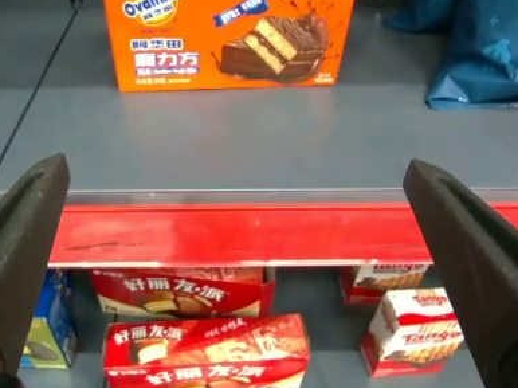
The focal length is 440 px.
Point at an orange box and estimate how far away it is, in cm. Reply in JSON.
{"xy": [230, 10], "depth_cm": 31.3}
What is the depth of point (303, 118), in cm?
32.9
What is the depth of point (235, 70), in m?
0.346
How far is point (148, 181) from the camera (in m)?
0.277
